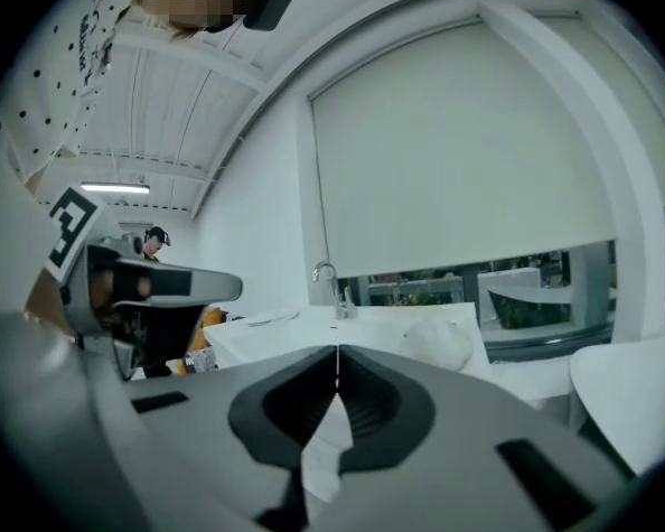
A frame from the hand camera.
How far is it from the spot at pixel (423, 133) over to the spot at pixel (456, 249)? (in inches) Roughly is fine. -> 24 in.
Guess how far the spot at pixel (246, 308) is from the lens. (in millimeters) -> 1482 mm.
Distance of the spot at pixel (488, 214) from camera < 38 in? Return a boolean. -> True
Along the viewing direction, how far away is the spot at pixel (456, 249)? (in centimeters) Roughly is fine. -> 64 cm.
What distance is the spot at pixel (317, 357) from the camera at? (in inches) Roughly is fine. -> 3 in.
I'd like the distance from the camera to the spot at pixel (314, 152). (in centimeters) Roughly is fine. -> 108 cm.
